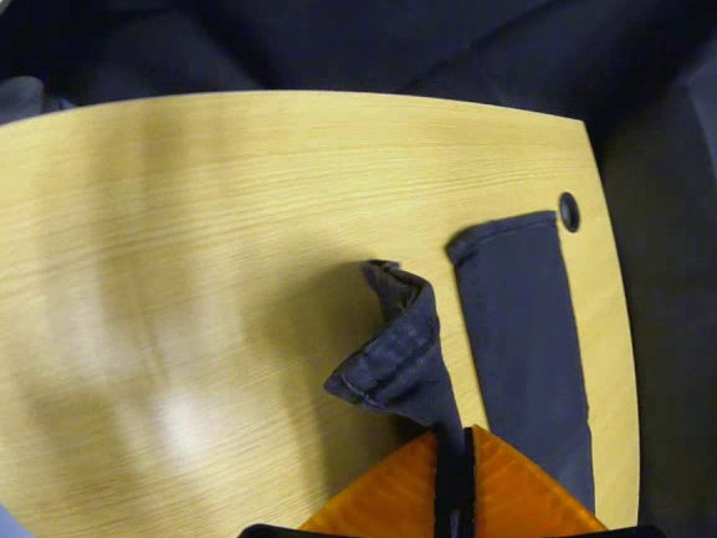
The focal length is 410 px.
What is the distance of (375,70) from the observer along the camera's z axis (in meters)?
0.679

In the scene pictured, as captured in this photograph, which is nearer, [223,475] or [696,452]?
[223,475]

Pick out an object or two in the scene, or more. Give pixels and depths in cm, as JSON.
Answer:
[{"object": "light wooden table", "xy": [144, 230], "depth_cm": 19.0}]

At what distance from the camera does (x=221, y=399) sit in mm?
201

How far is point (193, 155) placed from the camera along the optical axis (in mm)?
208

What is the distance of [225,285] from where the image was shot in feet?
0.700

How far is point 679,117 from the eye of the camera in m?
0.371

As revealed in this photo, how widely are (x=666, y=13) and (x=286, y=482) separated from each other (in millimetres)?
739

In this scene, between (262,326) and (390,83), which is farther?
(390,83)

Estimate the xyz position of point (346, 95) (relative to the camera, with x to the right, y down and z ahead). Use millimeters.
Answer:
(-16, -144, 270)

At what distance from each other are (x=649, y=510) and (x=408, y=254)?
2.514 feet

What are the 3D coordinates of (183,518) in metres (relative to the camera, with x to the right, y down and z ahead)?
(-0.114, 0.155, 0.168)

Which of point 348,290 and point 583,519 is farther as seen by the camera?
point 348,290

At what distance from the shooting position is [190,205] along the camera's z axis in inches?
8.11

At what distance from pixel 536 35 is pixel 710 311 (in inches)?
22.72

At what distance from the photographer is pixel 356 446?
0.788 feet

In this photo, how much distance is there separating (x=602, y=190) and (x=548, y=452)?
444 mm

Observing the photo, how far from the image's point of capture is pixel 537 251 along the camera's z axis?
1.215 feet
